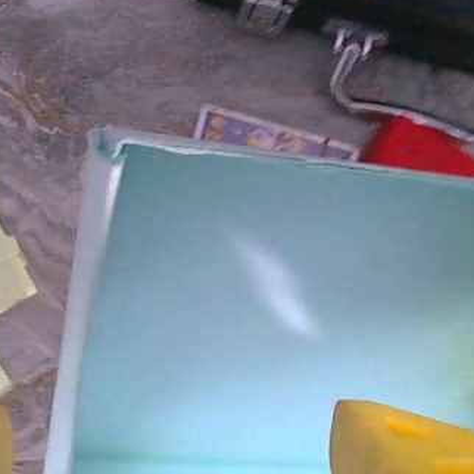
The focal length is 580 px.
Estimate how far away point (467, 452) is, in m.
0.071
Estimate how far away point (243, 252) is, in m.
0.168
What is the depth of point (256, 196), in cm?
16.3
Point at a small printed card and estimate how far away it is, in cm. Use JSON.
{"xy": [220, 124], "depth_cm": 31.3}
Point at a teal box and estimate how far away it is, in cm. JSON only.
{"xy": [256, 289], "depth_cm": 17.2}
